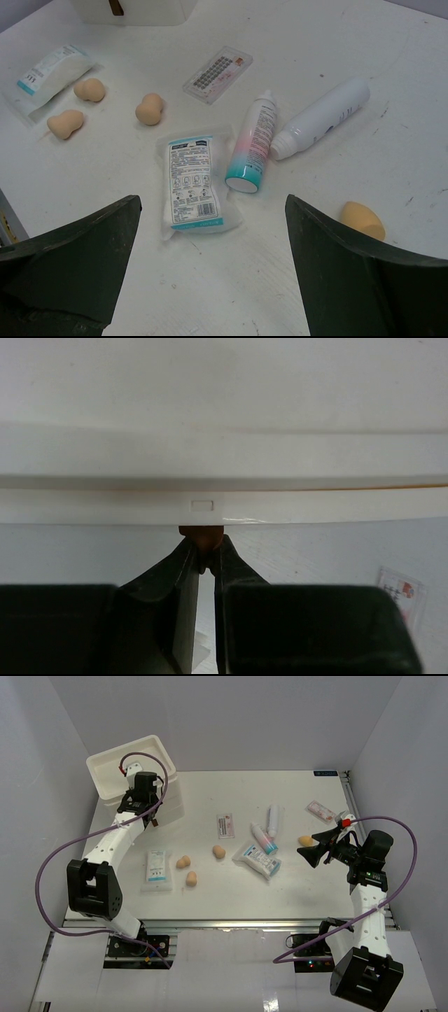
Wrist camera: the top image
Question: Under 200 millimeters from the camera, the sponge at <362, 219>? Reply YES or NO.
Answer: NO

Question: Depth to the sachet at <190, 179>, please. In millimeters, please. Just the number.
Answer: 335

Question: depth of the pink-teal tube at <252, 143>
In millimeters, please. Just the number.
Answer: 346

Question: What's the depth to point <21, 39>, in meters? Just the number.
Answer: 0.642

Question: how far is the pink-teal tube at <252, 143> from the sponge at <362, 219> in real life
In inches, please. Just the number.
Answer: 6.0

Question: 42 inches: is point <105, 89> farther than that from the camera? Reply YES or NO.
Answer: NO

